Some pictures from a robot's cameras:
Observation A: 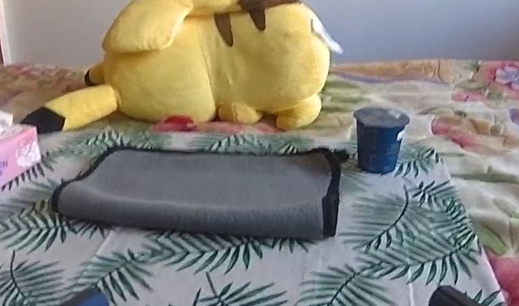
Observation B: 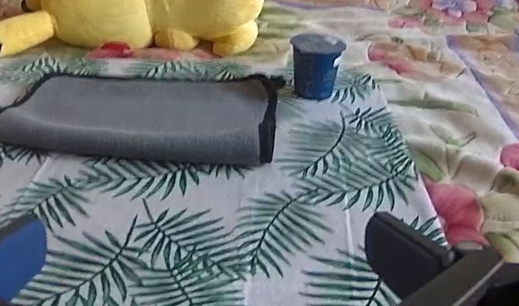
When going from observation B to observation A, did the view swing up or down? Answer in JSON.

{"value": "up"}

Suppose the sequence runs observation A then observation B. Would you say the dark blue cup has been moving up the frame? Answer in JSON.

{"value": "yes"}

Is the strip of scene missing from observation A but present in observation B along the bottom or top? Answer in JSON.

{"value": "bottom"}

